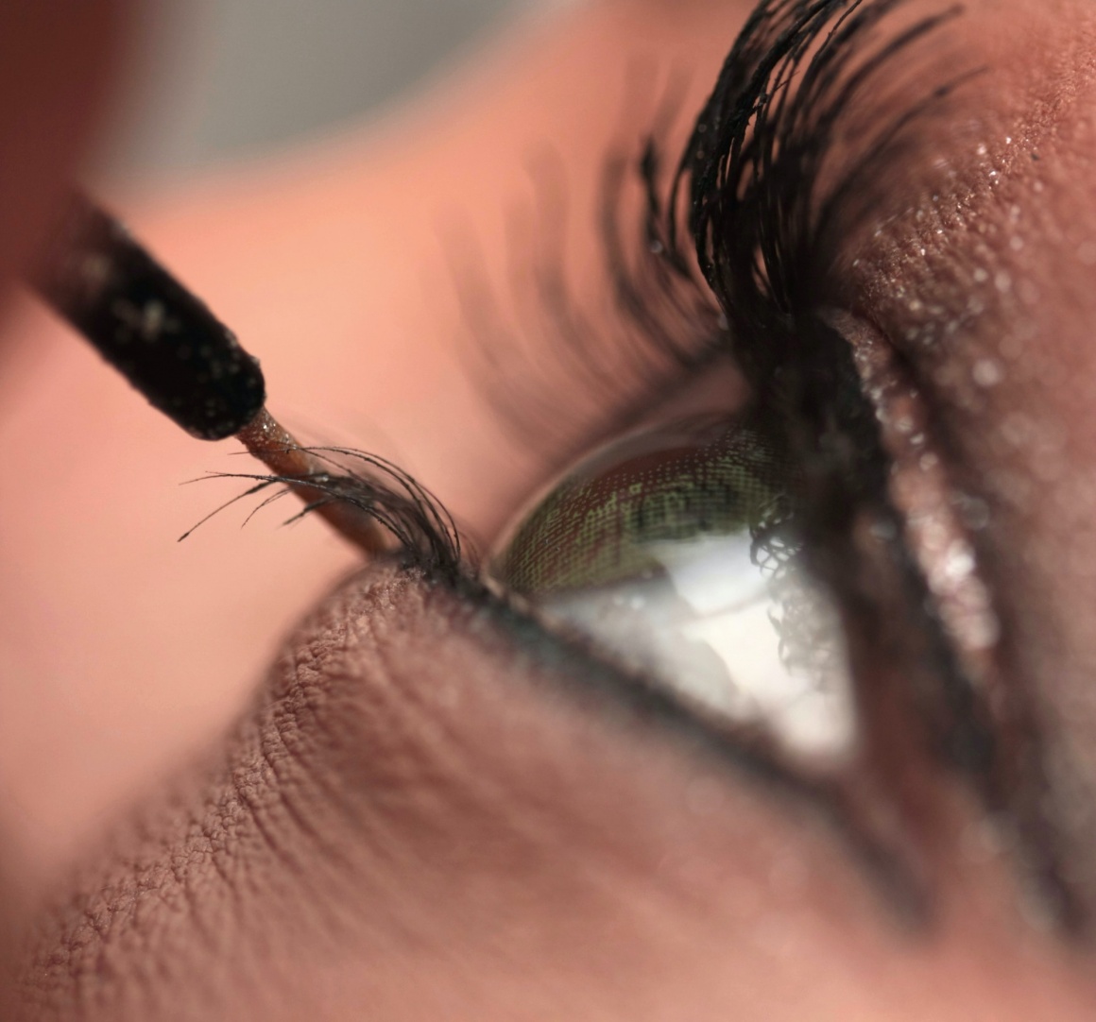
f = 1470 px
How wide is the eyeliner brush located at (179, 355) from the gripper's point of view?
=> Probably around 0.004 m.
